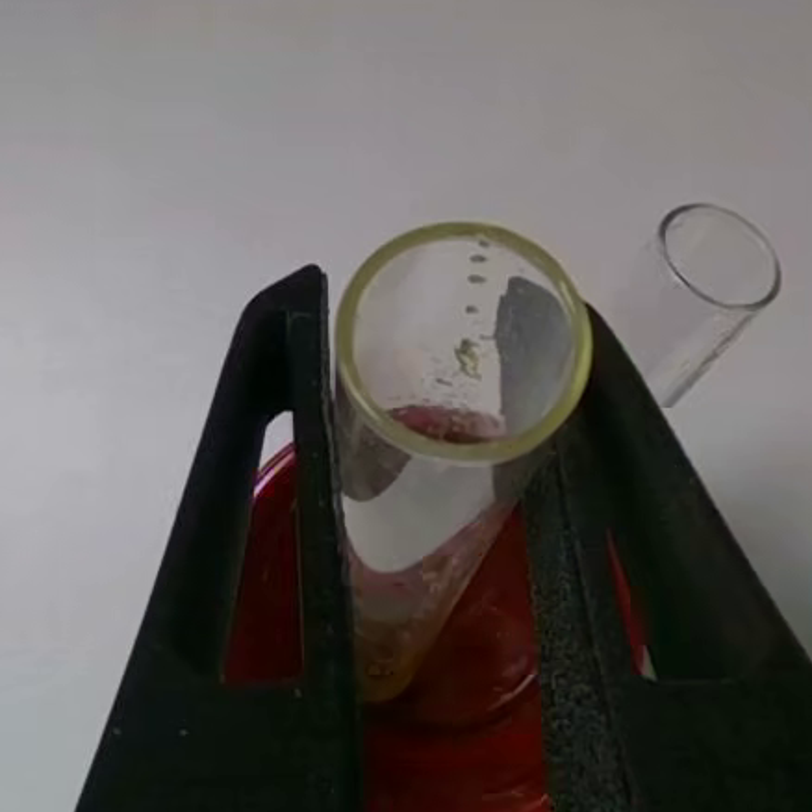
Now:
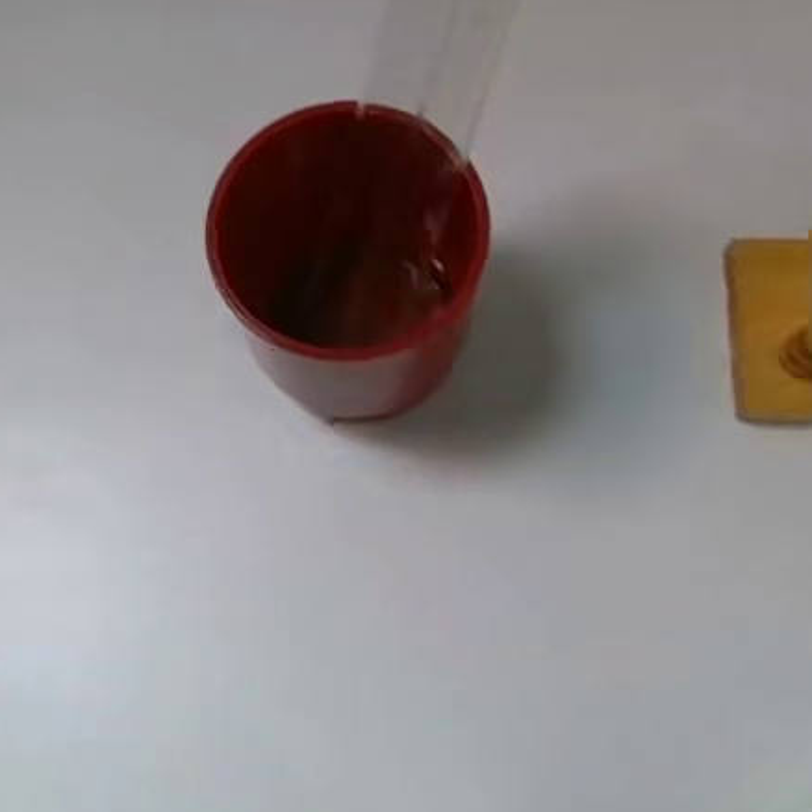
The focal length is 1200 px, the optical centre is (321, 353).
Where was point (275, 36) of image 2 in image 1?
[366, 116]
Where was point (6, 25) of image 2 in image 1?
[2, 52]
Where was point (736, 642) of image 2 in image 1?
out of view
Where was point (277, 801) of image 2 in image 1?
out of view
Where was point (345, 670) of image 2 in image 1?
out of view
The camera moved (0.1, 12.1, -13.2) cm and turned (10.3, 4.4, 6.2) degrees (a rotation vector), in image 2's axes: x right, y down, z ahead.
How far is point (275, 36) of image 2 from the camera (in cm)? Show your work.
Match in image 1: (366, 116)
Lens distortion: small
Without the rotation = (366, 116) rotated by (-10.3, -4.4, -6.2) degrees = (260, 336)
Parallax in y = 336 - 36 = 300 px
Pixels from centre = 336 - 353 = -17 px
Depth = (focal length × move down - pixels from centre × move ahead) / parallax = (1200 × 12.1 - (-17) × (-13.2)) / 300 = (14520 - 224.4) / 300 = 14295.6 / 300 = 47.7 cm
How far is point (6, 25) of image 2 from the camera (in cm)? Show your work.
Match in image 1: (2, 52)
Lens distortion: small
Without the rotation = (2, 52) rotated by (-10.3, -4.4, -6.2) degrees = (-109, 310)
Parallax in y = 310 - 25 = 285 px
Pixels from centre = 310 - 353 = -43 px
Depth = (focal length × move down - pixels from centre × move ahead) / parallax = (1200 × 12.1 - (-43) × (-13.2)) / 285 = (14520 - 567.6) / 285 = 13952.4 / 285 = 49.0 cm
